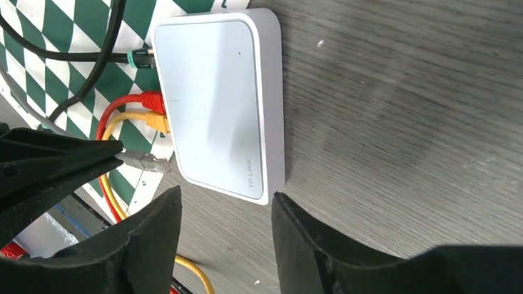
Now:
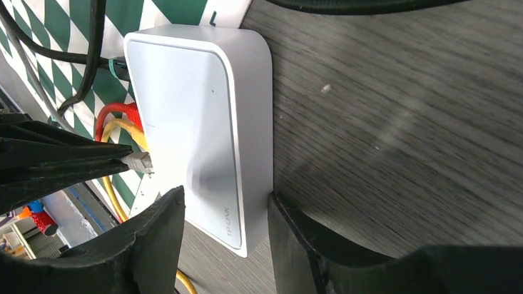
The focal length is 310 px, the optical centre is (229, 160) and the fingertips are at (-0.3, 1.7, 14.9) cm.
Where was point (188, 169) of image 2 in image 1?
[209, 134]
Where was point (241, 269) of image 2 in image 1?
[249, 231]
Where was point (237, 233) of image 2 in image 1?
[259, 182]
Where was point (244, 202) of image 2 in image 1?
[266, 151]
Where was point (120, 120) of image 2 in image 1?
[128, 112]
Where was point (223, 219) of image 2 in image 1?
[245, 171]
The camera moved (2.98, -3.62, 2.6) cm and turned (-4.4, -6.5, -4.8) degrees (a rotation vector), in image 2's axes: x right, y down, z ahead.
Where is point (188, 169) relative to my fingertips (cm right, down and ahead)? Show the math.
Same point in image 1: (209, 134)
Lens distortion: small
With the camera's turn undone = (209, 134) rotated by (4.4, 6.5, 4.8) degrees = (247, 110)
Shift in x = 247 − 188 = 59 px
Pixels from centre = 247 − 229 = 18 px
Depth = (focal length × move right − pixels from centre × move ahead) ÷ shift = (310 × 2.98 − 18 × 2.6) ÷ 59 = (923.8 − 46.8) ÷ 59 = 877 ÷ 59 = 14.9 cm
Right of the camera = (x − centre x) × depth ÷ focal length = (188 − 229) × 14.9 ÷ 310 = -2.0 cm
Down from the camera = (y − centre y) × depth ÷ focal length = (169 − 160) × 14.9 ÷ 310 = 0.4 cm
From the fingertips = (right, down, depth) − fingertips = (-2.0, 0.4, 14.9) − (-0.3, 1.7, 14.9) = (-1.7, -1.3, 0.0) cm
Would the fingertips close on that exact spot? maybe
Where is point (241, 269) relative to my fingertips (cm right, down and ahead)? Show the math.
Same point in image 1: (249, 231)
Lens distortion: small
With the camera's turn undone = (249, 231) rotated by (4.4, 6.5, 4.8) degrees = (279, 210)
Shift in y = 210 − 269 = -59 px
Pixels from centre = 210 − 160 = 50 px
Depth = (focal length × move down − pixels from centre × move ahead) ÷ shift = (310 × (-3.62) − 50 × 2.6) ÷ (-59) = (-1122.2 − 130) ÷ (-59) = -1252.2 ÷ (-59) = 21.2 cm
Right of the camera = (x − centre x) × depth ÷ focal length = (241 − 229) × 21.2 ÷ 310 = 0.8 cm
Down from the camera = (y − centre y) × depth ÷ focal length = (269 − 160) × 21.2 ÷ 310 = 7.5 cm
From the fingertips = (right, down, depth) − fingertips = (0.8, 7.5, 21.2) − (-0.3, 1.7, 14.9) = (1.1, 5.8, 6.3) cm
Would the fingertips close on that exact spot? no
